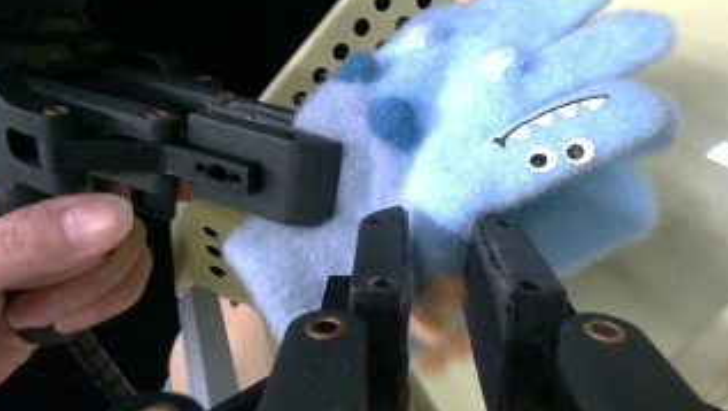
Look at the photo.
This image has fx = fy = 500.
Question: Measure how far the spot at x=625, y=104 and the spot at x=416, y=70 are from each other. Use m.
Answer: 0.064 m

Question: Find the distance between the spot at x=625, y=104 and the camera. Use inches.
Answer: 3.3 in

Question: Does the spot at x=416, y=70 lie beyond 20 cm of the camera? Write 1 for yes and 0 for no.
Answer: 0

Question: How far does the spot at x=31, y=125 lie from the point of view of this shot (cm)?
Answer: 11.9 cm

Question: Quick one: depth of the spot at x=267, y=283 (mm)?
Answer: 140 mm

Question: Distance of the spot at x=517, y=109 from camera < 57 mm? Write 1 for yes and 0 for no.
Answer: 0

